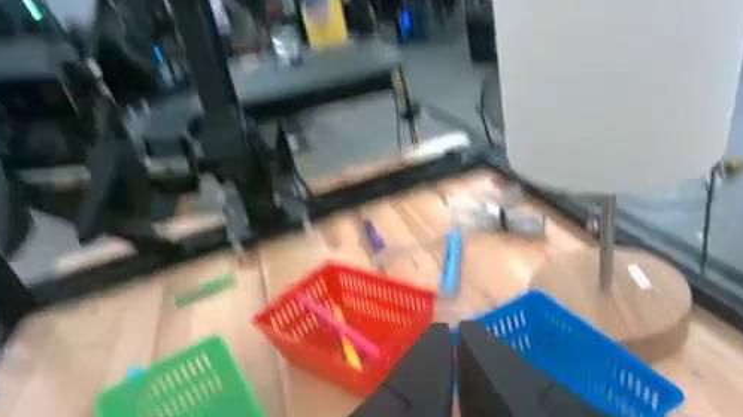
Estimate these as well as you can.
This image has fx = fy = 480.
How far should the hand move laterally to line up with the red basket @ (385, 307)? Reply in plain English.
The lateral move that lines the hand up with the red basket is 34 millimetres left.
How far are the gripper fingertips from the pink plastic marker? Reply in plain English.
From the end effector fingertips to the pink plastic marker it is 367 millimetres.
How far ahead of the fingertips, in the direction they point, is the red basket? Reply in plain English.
Depth-wise, along the approach, the red basket lies in front of the fingers by 354 millimetres.
